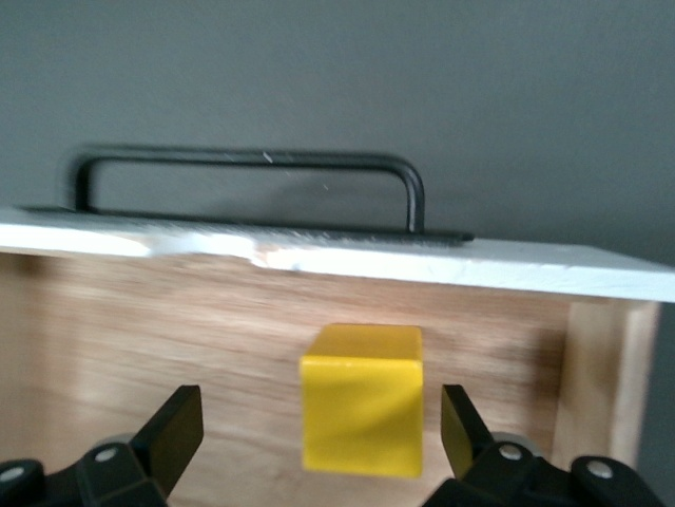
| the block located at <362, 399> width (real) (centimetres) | 4.7 |
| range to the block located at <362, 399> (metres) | 0.157 |
